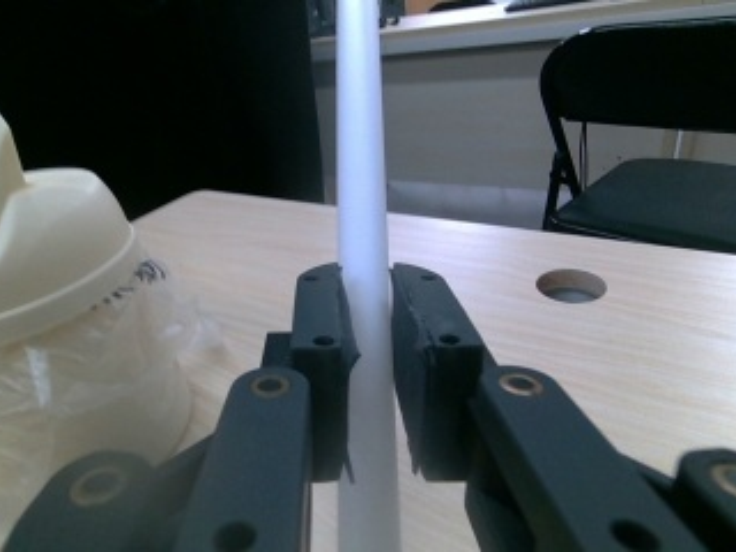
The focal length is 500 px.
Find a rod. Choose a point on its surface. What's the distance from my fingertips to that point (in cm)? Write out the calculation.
Where the fingertips would meet: at (363, 304), depth ≈ 11.2 cm
Rod: at (362, 173), depth ≈ 11.6 cm
Ahead = object depth − fingertip depth = 11.6 − 11.2 = 0.4 cm
Right of the fingertips ≈ 0.0 cm
Down from the fingertips ≈ -3.0 cm
Straight-line distance = √(ahead² + right² + down²) = √(0.4² + 0.0² + (-3.0)²) = 3.0 cm
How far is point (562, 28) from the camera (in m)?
1.260
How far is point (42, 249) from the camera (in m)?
0.221
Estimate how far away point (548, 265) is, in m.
0.418
